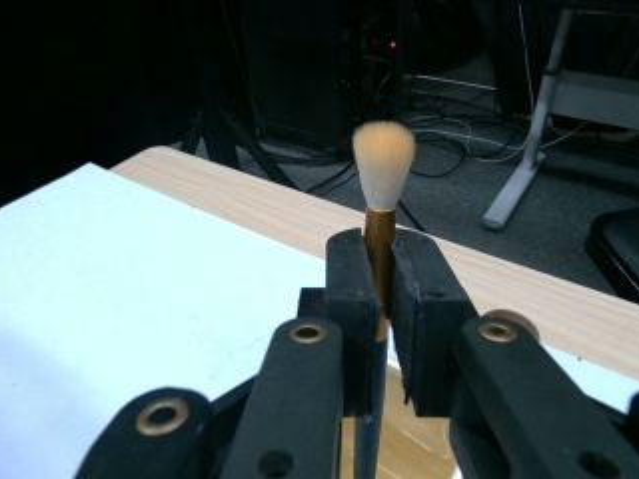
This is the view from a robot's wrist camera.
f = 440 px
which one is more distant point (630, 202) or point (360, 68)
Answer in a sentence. Of point (630, 202) and point (360, 68), the camera is farther from point (360, 68).
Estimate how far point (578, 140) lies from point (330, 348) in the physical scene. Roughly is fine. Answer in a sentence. Between point (330, 348) and point (578, 140), the distance is 7 ft.
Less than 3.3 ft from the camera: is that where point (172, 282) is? Yes.
